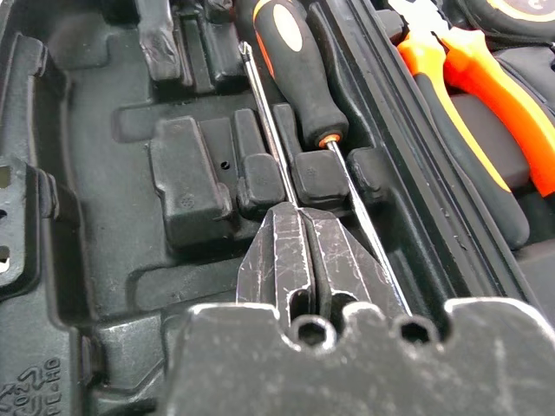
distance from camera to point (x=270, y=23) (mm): 146
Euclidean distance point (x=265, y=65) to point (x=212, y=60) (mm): 23
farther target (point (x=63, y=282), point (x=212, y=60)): point (x=212, y=60)
